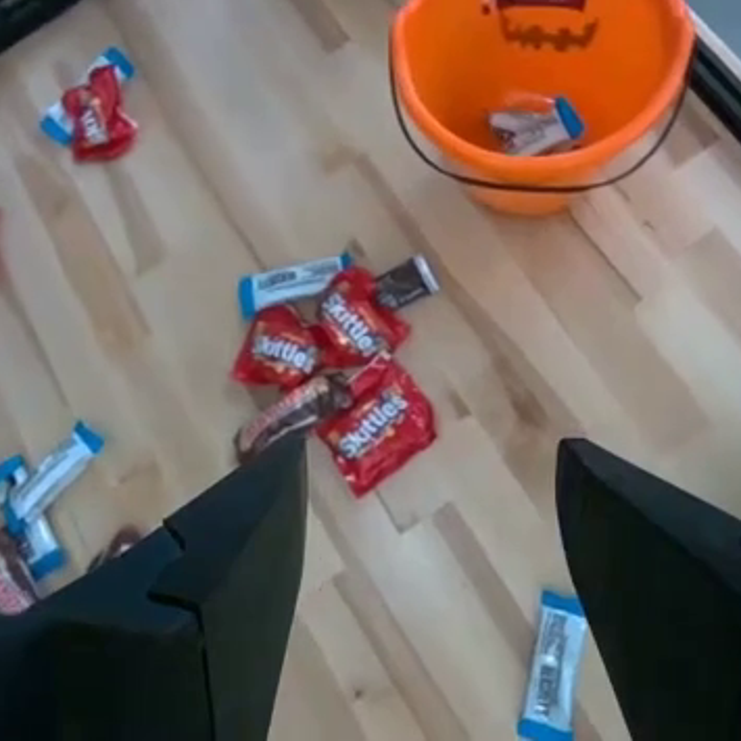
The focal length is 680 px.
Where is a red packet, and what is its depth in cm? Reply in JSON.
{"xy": [92, 101], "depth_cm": 56.8}
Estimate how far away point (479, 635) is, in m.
0.45
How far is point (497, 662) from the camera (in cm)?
44.4
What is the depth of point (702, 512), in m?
0.08
